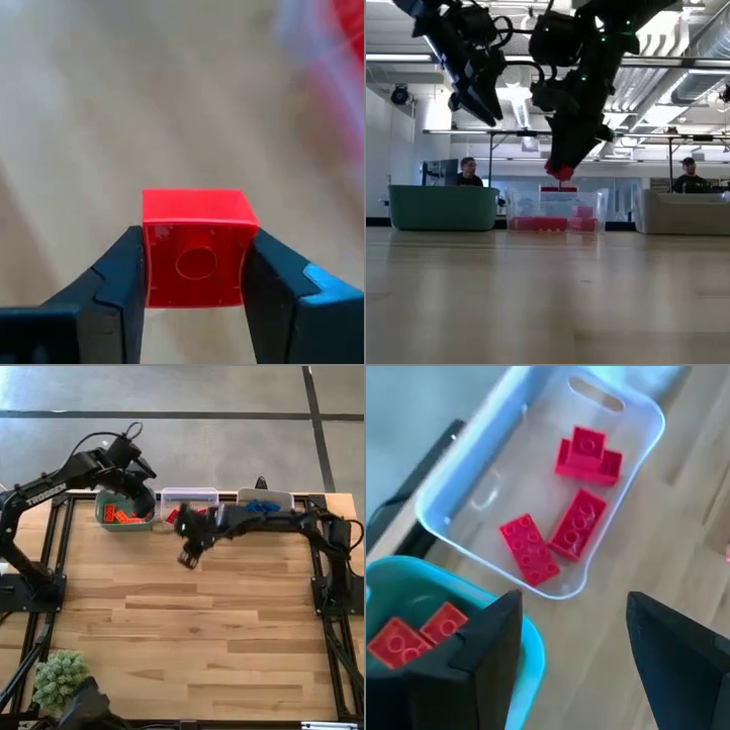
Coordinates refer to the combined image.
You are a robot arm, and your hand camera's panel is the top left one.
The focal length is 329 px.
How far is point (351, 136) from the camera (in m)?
0.20
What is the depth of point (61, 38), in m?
0.21
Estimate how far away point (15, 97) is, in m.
0.21
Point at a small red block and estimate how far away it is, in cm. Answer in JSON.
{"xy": [194, 248], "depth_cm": 9.1}
